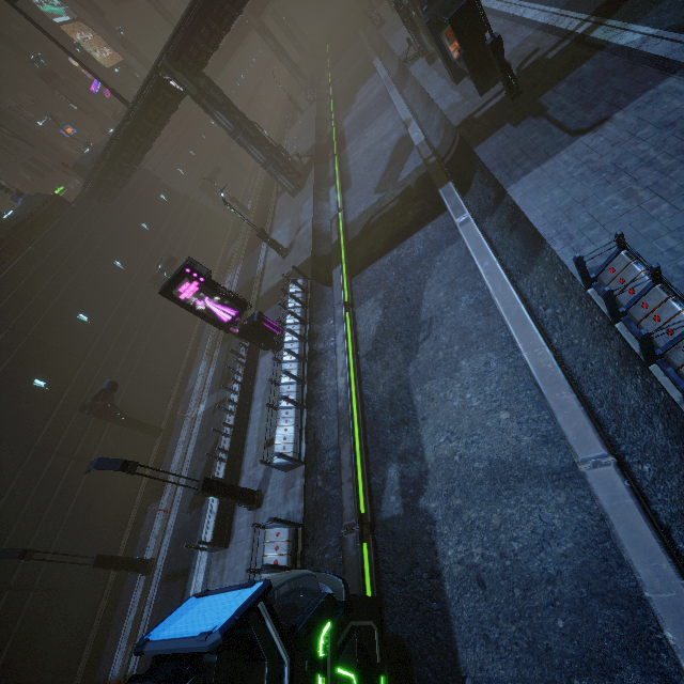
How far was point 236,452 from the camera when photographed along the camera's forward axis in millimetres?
15125

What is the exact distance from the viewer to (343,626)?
6.64 metres

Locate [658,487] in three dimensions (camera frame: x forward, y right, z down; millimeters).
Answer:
(6688, 6196, 2853)

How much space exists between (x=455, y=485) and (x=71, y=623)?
65.3 ft

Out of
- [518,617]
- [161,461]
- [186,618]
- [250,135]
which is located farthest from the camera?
[250,135]

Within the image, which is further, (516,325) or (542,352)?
(516,325)

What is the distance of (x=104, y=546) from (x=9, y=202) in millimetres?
42061

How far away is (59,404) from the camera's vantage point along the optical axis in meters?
20.0

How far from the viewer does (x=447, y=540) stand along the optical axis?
8.92 m

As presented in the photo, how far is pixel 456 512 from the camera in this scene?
9.09 m

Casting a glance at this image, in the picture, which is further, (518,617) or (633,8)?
(633,8)

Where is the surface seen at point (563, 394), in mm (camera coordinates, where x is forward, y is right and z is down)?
(8078, 5238, 1250)

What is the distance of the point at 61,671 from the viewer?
15430mm

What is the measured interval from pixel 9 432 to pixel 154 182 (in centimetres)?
2738

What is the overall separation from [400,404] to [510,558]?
213 inches

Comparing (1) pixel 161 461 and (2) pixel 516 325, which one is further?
(1) pixel 161 461

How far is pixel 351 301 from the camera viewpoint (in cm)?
1719

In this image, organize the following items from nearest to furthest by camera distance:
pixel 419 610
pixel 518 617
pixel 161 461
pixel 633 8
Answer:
pixel 518 617, pixel 419 610, pixel 633 8, pixel 161 461

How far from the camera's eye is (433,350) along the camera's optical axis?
12.4m

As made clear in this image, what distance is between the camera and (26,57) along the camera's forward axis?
35.7 metres

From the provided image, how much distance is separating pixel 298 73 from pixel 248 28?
813 centimetres

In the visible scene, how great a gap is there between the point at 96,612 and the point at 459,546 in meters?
19.3

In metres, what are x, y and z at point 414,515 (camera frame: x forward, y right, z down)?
(9.83, 2.07, 4.99)
